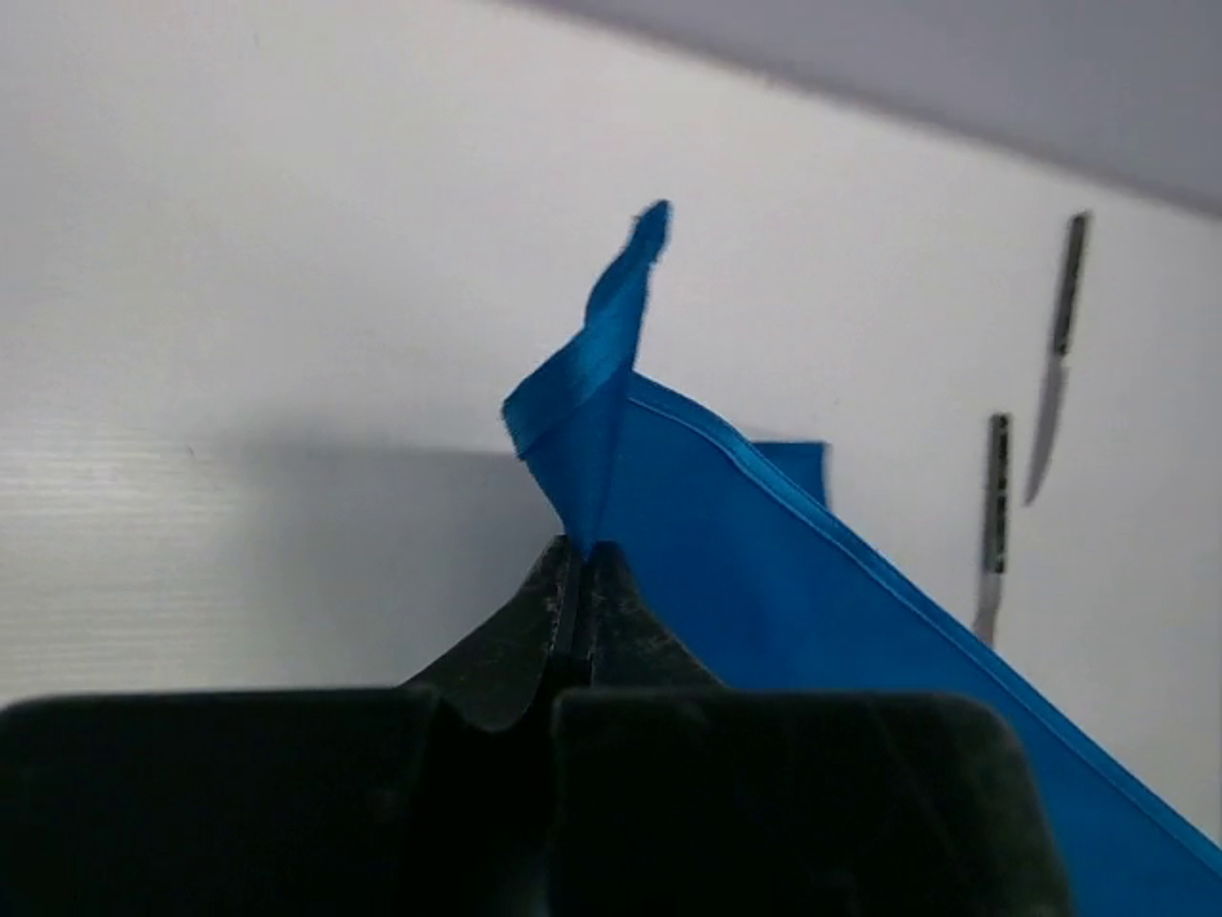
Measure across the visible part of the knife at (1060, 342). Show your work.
Real size ≈ 22.7 cm
Edges: (1034, 499), (1083, 212)
Size in the image = sqrt((1083 - 1034)^2 + (499 - 212)^2) = 291 px
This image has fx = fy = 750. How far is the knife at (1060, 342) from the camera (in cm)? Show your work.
Distance = focal length * real size / size in the image = 750 * 22.7 / 291 = 58.5 cm
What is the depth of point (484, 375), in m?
0.385
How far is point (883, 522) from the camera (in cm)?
49.8
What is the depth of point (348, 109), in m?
0.356
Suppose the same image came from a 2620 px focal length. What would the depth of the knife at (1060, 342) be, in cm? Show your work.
Distance = focal length * real size / size in the image = 2620 * 22.7 / 291 = 204.4 cm
